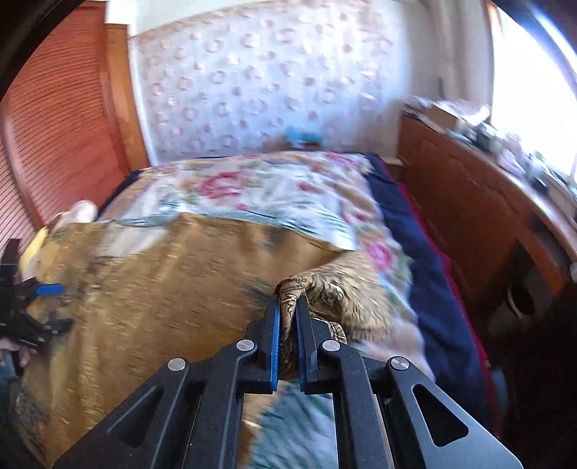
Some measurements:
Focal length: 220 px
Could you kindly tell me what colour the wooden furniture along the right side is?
Reddish brown
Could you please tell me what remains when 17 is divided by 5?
The remainder is 2 when 17 is divided by 5.
How far is the spot at pixel (275, 63) from where the picture was taken? A rough figure will do.
1.37 m.
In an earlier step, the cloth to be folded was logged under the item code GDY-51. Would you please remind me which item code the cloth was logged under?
The cloth was logged under the item code GDY-51.
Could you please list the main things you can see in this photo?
I can see a bed with a floral cover, brown cloths, a patterned curtain, wooden furniture and a black and blue gripper.
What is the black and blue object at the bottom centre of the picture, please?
A robot gripper
